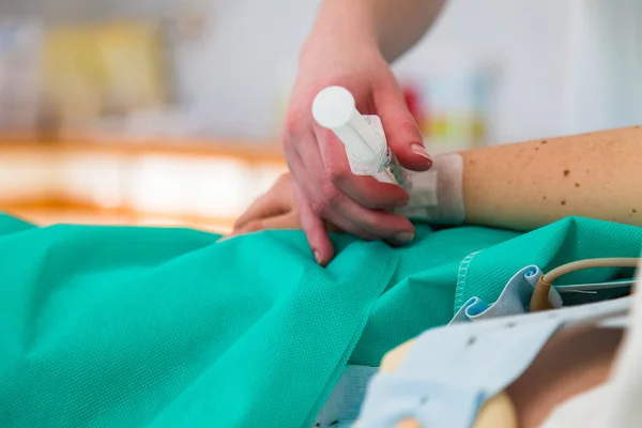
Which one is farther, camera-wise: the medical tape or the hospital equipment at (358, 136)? medical tape
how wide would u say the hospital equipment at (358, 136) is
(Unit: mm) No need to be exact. 31
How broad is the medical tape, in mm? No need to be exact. 61
